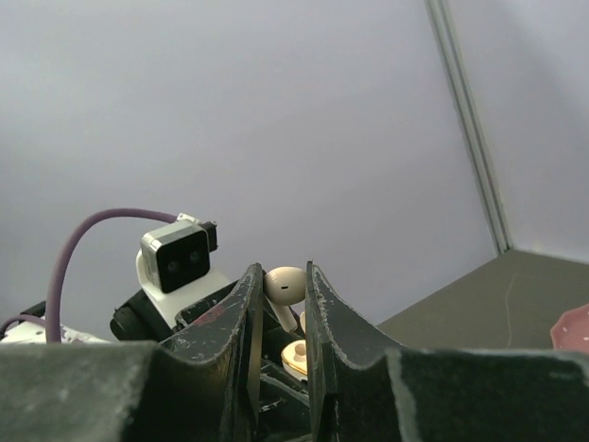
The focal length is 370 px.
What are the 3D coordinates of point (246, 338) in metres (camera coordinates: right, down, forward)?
(-0.011, 0.027, 0.086)

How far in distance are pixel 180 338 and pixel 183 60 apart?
67.6 cm

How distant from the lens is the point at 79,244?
635mm

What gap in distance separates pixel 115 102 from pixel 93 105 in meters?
0.036

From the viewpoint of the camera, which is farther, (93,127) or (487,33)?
(487,33)

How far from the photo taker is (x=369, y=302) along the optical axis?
803 millimetres

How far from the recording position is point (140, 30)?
2.070 ft

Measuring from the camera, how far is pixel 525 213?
80.1cm

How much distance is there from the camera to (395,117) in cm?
78.5

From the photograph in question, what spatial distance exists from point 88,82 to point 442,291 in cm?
78.2

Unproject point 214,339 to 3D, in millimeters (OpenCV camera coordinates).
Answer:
(-17, 25, 78)

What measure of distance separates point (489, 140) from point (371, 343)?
0.874 metres

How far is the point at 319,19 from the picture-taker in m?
0.719

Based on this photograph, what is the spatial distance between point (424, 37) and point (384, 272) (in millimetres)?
513

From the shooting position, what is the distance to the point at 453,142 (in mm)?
834

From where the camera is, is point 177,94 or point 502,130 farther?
point 502,130

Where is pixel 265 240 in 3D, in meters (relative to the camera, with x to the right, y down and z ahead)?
(-0.057, 0.039, 0.726)

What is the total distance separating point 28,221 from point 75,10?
35.2 cm

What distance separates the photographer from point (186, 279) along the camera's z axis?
0.272 metres

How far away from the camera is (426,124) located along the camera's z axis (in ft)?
2.654

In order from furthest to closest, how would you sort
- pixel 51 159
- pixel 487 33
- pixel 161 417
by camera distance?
1. pixel 487 33
2. pixel 51 159
3. pixel 161 417

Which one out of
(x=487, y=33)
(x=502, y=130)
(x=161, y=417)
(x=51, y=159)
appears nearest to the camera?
(x=161, y=417)
